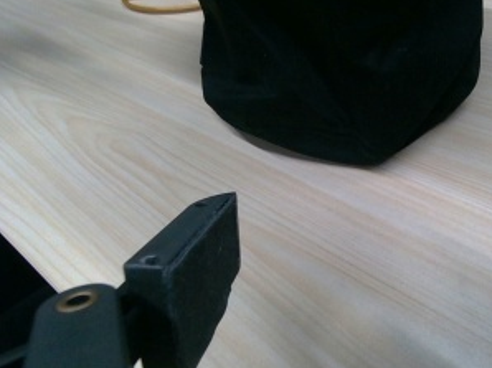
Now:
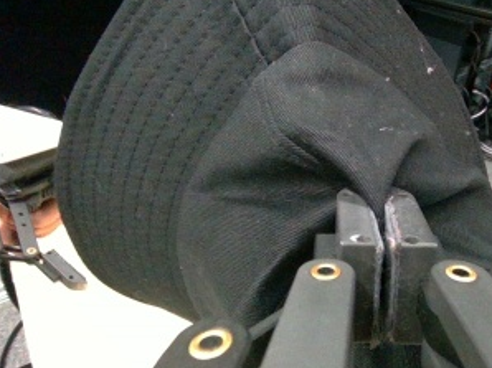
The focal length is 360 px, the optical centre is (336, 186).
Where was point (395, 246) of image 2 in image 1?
moved
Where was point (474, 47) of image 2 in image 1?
out of view
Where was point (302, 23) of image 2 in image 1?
out of view
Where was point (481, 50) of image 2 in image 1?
out of view
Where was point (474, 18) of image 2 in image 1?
out of view
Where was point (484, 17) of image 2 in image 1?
out of view
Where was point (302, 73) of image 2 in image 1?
out of view
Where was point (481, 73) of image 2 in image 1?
out of view
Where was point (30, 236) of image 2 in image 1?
out of view
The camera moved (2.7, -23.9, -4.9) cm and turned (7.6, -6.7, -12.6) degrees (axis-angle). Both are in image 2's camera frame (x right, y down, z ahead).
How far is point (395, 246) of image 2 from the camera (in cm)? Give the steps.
Match in image 1: it moved, so can't triangulate
Estimated depth ≈ 7.8 cm
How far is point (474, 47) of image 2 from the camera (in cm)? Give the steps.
Match in image 1: out of view, so can't triangulate
Estimated depth ≈ 156.7 cm
